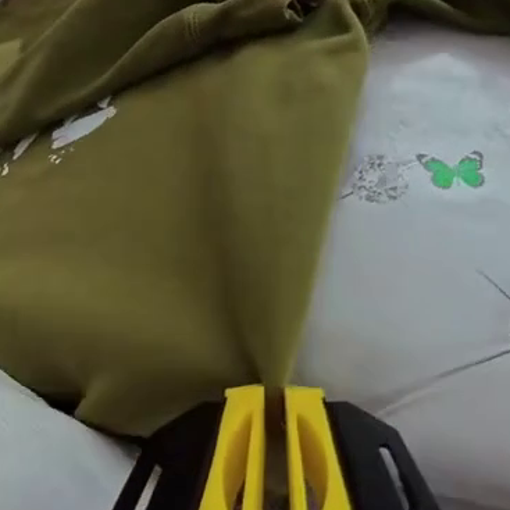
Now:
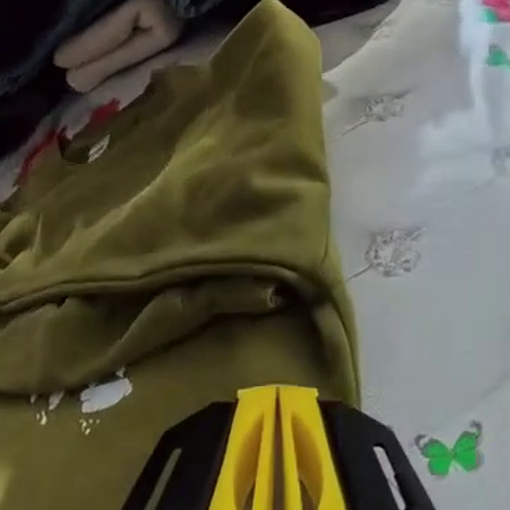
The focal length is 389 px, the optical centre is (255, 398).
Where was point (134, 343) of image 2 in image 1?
[125, 69]
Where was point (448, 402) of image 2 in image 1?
[451, 131]
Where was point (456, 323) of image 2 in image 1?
[458, 79]
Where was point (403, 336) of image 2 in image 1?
[409, 81]
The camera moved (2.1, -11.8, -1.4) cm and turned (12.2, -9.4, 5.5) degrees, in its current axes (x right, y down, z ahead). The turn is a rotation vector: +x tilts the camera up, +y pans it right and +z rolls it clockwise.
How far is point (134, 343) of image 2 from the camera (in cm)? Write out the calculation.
Match in image 1: (125, 69)
Lens distortion: too large to triangulate
Estimated depth ≈ 26.1 cm
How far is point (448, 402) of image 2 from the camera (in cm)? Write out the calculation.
Match in image 1: (451, 131)
Lens distortion: too large to triangulate
Estimated depth ≈ 18.6 cm
